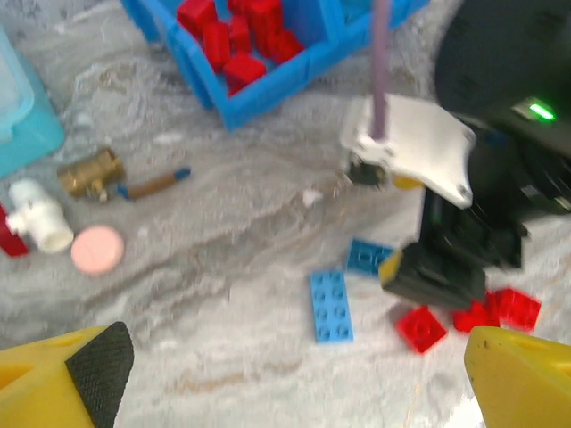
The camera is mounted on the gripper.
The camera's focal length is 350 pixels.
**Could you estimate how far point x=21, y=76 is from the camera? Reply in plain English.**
About 13.7 inches.

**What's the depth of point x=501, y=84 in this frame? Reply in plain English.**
Maybe 4.2 inches.

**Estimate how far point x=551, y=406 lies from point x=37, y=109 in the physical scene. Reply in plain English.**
It's about 17.5 inches.

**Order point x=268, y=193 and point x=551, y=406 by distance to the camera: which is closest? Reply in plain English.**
I'd say point x=551, y=406.

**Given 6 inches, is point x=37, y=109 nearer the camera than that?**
No.

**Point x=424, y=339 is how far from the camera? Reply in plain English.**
Looks like 12.0 inches.

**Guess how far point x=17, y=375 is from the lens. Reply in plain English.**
Its depth is about 2.8 inches.

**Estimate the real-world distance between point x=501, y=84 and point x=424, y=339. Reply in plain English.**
Approximately 10.0 inches.

